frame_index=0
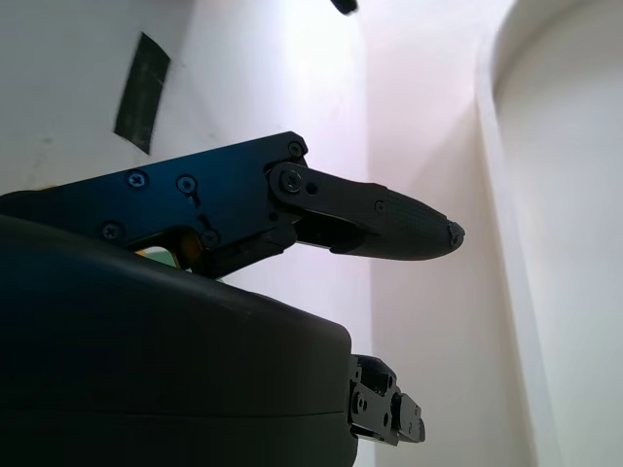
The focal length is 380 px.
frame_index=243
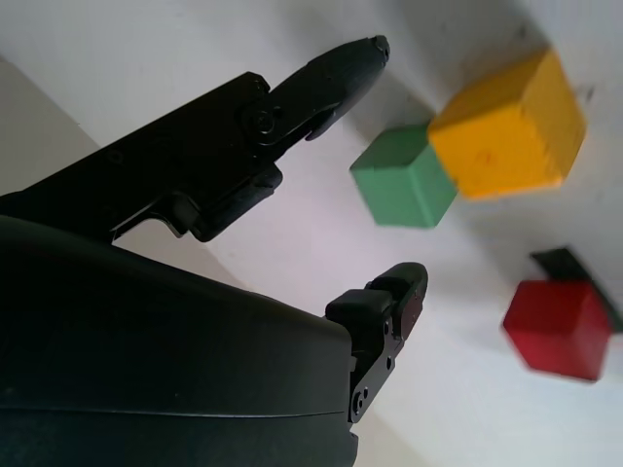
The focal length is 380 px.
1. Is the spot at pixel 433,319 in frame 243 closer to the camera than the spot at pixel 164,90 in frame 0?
no
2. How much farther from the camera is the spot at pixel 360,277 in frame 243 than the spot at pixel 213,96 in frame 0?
3.9 inches
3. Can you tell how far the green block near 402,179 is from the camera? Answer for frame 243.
8.9 inches
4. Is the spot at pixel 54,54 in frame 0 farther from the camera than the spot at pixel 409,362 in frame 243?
no
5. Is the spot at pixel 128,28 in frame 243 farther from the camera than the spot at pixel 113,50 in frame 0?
yes
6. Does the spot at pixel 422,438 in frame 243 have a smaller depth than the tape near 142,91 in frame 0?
no
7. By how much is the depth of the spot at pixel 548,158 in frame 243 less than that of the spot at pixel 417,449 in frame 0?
19.1 inches
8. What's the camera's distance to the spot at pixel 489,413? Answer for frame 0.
25.1 inches
